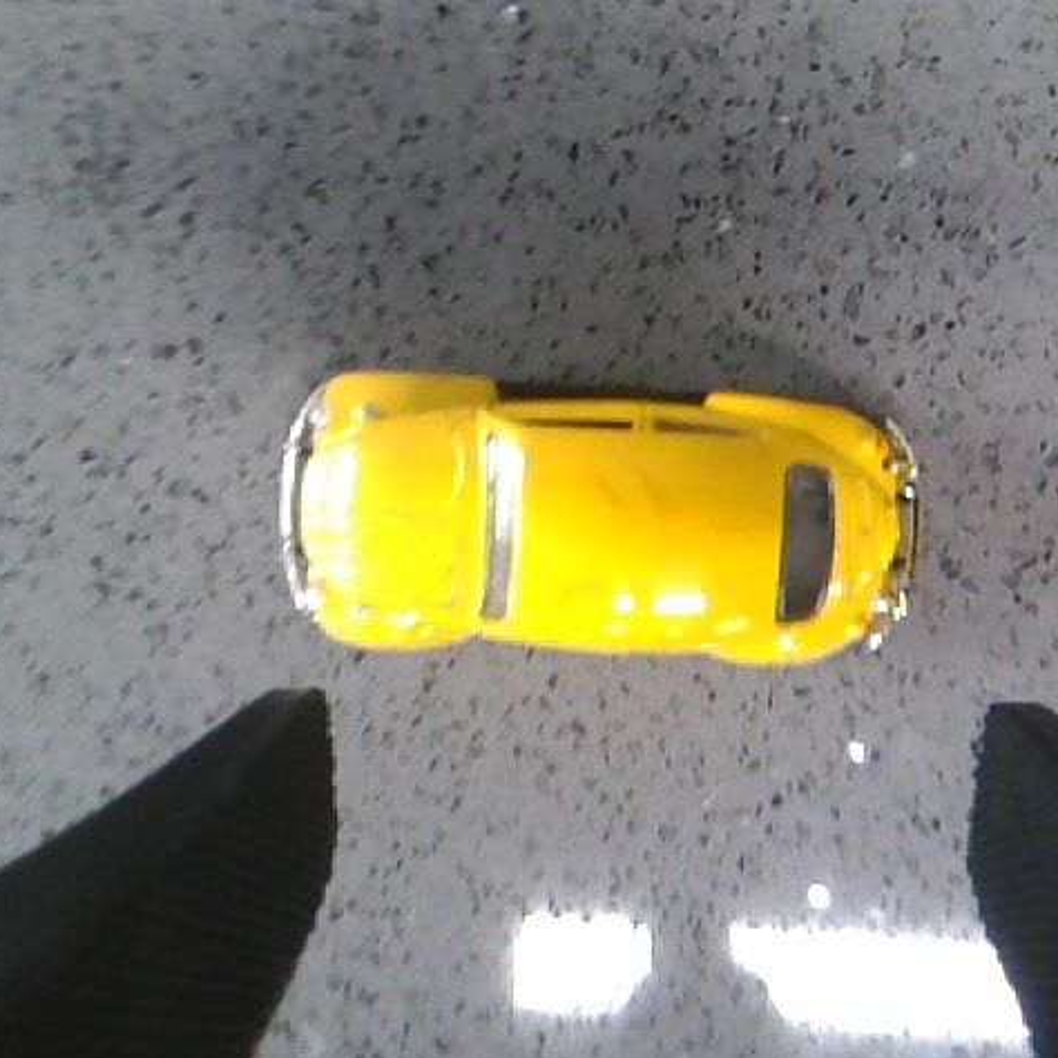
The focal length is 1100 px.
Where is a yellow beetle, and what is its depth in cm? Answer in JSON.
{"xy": [737, 525], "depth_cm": 17.6}
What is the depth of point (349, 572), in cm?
18.7
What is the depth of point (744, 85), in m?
0.204
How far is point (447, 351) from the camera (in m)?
0.208
